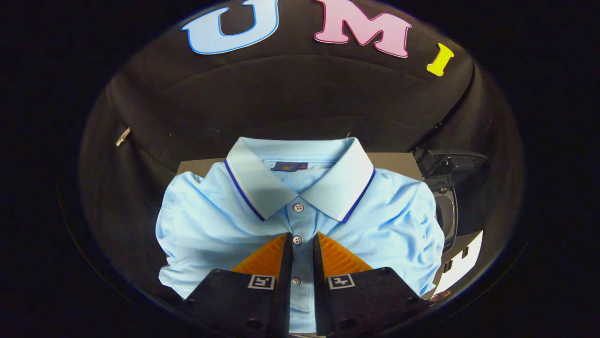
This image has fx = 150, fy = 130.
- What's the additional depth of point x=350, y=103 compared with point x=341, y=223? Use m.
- About 0.467 m
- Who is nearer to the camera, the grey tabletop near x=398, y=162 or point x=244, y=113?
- The grey tabletop near x=398, y=162
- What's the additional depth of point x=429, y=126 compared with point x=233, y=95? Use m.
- About 0.243 m
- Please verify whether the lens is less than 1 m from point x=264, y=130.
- Yes
